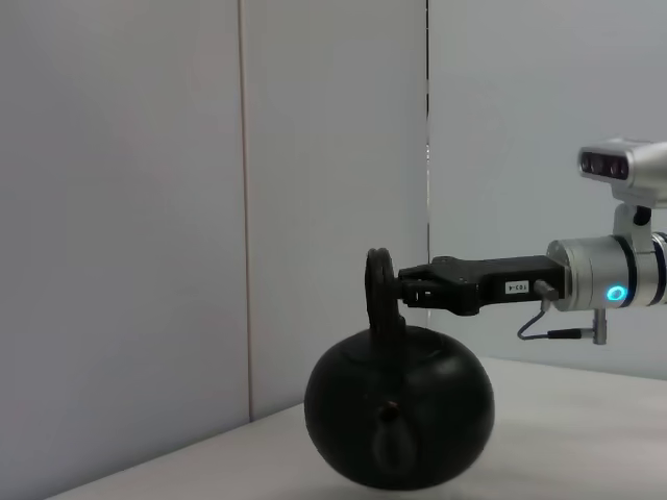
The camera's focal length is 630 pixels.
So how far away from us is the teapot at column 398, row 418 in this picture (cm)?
approximately 40.7 cm

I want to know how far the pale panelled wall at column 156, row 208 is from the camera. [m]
approximately 0.574 m

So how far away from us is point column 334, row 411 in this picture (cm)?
approximately 42.8 cm

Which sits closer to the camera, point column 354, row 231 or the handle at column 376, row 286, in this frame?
the handle at column 376, row 286

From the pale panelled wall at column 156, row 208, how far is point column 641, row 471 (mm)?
approximately 466 mm

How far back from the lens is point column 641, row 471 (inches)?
approximately 20.5 in

